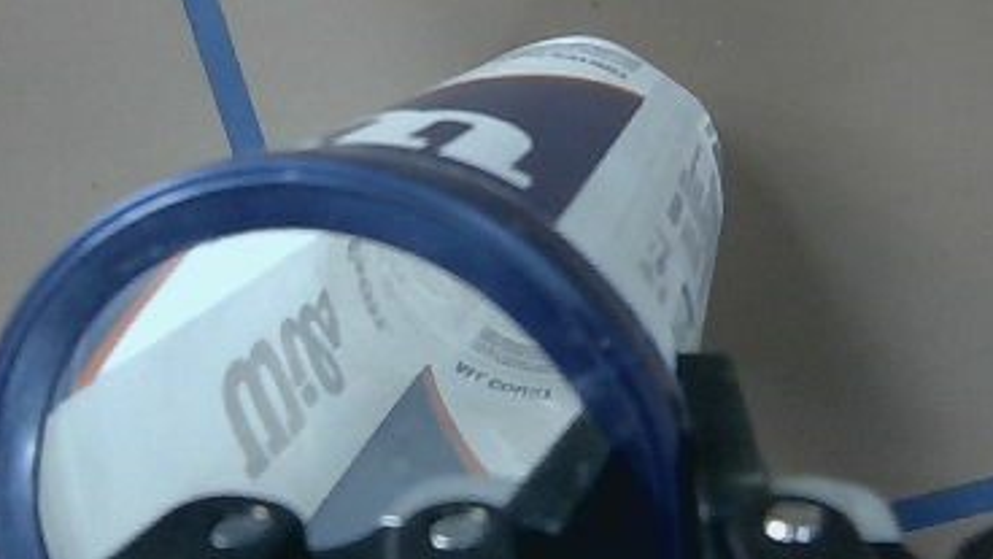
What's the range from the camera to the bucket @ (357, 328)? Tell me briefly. Maybe 7.7 in.
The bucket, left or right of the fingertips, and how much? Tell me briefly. 1.8 in left or so.
